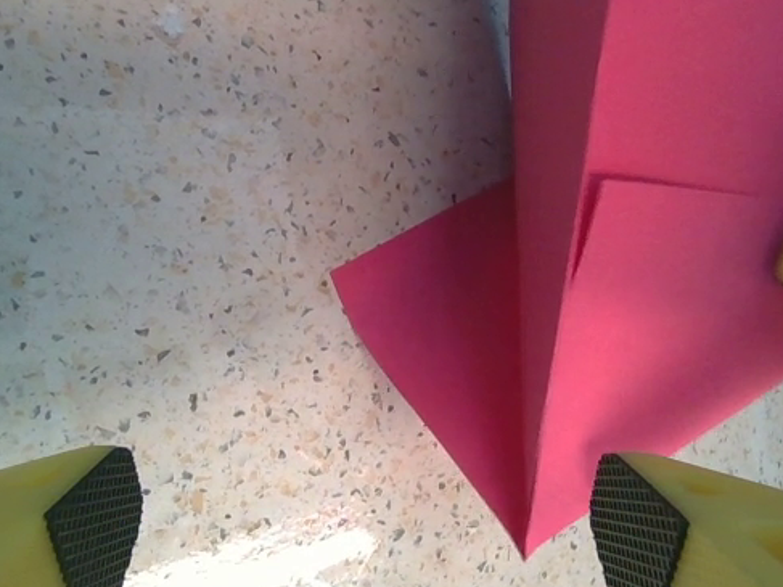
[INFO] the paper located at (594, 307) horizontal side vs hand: Right
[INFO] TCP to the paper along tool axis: 2.2 in
